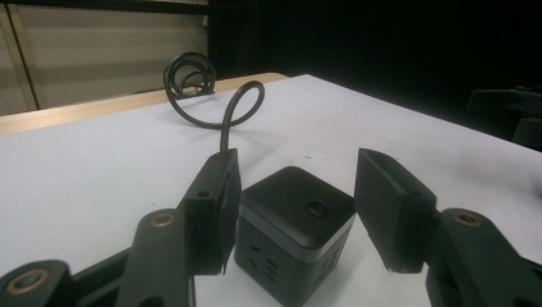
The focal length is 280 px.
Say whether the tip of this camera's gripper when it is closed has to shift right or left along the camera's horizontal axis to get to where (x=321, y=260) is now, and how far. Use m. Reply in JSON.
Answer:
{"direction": "right", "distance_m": 0.019}

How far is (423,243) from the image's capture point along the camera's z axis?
0.07m

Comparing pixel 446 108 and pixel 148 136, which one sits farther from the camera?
pixel 446 108

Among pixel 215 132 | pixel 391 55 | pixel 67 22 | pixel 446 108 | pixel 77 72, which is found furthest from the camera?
pixel 77 72

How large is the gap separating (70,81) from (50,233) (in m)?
1.38

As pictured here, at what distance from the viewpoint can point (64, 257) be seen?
18.1cm

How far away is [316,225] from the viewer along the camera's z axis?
156 mm

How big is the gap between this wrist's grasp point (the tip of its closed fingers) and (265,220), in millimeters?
55

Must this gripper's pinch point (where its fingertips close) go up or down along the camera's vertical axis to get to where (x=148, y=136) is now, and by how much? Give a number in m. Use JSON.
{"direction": "up", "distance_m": 0.028}

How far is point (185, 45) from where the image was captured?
1634 mm

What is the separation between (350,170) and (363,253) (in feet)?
0.40

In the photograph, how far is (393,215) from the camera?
7.7cm

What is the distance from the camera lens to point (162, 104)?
407 millimetres

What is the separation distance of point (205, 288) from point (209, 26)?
5.866 ft

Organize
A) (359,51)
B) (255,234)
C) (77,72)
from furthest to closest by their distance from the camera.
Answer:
(77,72)
(359,51)
(255,234)

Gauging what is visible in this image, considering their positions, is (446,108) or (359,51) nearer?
(446,108)

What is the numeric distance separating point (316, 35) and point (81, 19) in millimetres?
1019

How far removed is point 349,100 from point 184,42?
137.2 centimetres

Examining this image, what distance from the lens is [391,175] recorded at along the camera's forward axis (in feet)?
0.27

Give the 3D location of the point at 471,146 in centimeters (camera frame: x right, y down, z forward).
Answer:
(31.4, -1.2, 43.3)

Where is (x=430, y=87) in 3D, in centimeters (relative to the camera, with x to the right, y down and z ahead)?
(40.7, -17.0, 70.7)

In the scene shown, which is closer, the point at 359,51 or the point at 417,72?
the point at 417,72

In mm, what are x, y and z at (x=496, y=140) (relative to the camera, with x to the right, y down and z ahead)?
(386, -24, 471)

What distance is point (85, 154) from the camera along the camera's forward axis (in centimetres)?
27.7

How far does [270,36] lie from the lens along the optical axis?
1263mm

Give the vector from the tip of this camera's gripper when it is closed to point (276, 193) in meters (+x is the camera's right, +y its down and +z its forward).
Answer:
(-0.006, 0.018, 0.062)

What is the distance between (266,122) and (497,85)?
551mm
